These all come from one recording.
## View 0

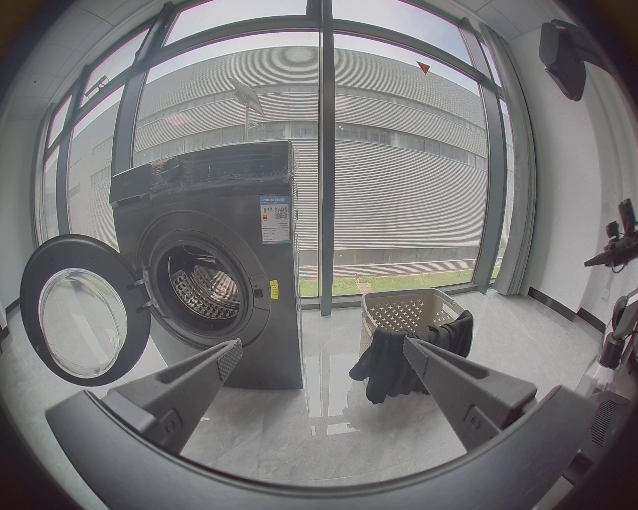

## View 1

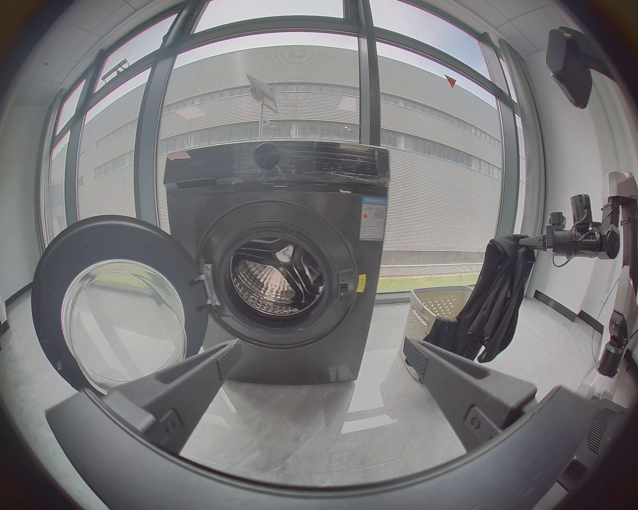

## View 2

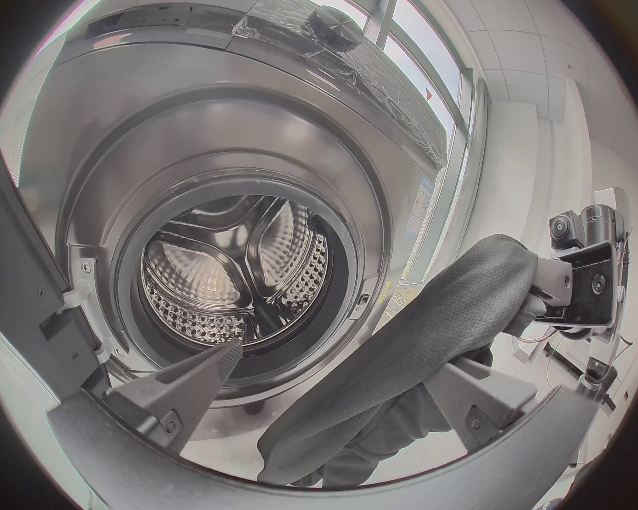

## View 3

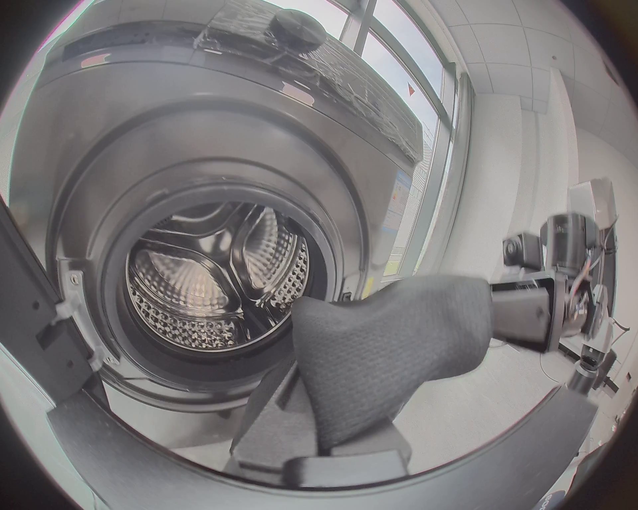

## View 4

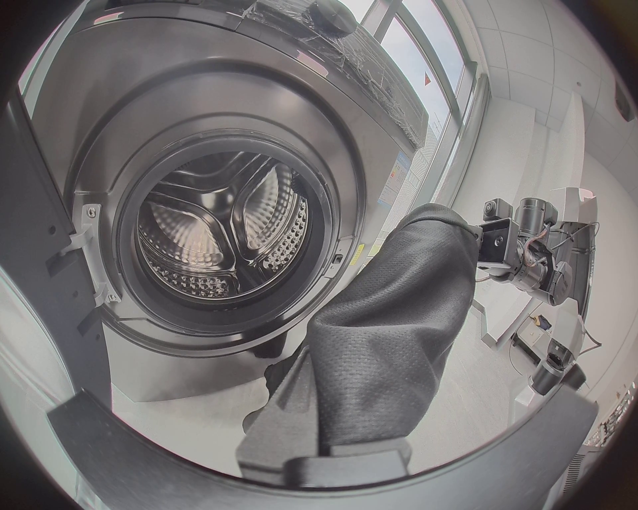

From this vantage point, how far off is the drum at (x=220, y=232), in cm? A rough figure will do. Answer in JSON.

{"estimate_cm": 46}

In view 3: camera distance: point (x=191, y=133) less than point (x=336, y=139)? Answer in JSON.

{"estimate": true}

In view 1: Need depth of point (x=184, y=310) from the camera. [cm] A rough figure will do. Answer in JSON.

{"estimate_cm": 36}

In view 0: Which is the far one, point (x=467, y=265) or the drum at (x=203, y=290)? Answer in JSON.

{"estimate": "point (x=467, y=265)"}

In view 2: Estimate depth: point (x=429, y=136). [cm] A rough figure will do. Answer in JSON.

{"estimate_cm": 21}

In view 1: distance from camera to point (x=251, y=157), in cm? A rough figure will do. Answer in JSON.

{"estimate_cm": 35}

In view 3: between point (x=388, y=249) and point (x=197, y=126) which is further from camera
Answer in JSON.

{"estimate": "point (x=388, y=249)"}

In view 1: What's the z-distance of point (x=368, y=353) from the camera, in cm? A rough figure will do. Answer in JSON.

{"estimate_cm": 78}

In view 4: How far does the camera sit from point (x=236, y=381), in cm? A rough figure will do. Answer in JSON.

{"estimate_cm": 40}

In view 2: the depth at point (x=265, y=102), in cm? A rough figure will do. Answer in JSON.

{"estimate_cm": 11}

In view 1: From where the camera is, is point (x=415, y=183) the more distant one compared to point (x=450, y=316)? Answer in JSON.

{"estimate": true}

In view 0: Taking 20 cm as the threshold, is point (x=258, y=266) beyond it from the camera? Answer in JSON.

{"estimate": true}

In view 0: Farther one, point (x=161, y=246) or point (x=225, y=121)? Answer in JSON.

{"estimate": "point (x=225, y=121)"}

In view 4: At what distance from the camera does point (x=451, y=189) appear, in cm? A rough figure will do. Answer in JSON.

{"estimate_cm": 163}

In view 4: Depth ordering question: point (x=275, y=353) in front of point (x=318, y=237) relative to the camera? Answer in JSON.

{"estimate": false}

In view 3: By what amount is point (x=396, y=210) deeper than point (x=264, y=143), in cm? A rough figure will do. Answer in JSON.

{"estimate_cm": 15}

